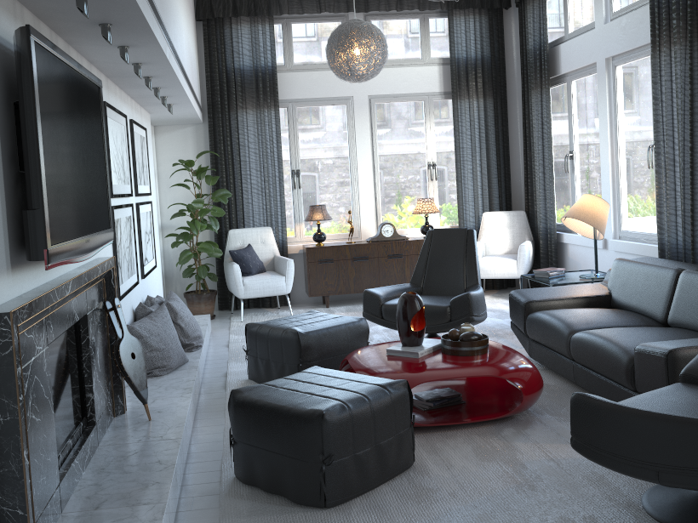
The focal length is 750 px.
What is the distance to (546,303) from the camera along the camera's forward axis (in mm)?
4772

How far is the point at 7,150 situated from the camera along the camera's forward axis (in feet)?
7.46

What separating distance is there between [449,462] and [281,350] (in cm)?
148

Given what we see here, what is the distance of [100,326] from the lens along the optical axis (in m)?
3.42

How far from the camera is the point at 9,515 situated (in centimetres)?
203

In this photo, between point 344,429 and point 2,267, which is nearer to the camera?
point 2,267

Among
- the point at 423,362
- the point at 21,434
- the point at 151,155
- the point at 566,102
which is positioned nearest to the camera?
the point at 21,434

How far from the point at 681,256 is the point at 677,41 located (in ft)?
4.70

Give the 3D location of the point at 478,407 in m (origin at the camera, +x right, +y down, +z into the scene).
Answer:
(0.66, 0.75, 3.93)

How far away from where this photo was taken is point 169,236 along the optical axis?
24.7ft

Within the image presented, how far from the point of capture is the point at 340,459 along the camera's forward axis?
285 cm

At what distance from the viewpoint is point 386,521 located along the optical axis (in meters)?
2.71

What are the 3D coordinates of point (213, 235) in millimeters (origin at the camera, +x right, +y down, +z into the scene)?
(-1374, -259, 7583)

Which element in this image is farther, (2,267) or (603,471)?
(603,471)

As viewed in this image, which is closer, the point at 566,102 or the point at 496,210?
the point at 566,102

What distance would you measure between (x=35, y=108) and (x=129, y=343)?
1.60 meters

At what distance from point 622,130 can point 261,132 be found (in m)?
3.33

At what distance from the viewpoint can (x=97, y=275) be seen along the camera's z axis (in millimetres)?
3185

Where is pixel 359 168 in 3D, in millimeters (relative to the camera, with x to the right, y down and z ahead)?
(108, -956, 7733)

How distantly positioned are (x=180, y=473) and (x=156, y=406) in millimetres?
726

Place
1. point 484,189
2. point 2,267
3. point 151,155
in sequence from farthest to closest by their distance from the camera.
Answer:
point 484,189 → point 151,155 → point 2,267

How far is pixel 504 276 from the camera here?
23.7ft

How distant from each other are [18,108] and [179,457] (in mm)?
1513
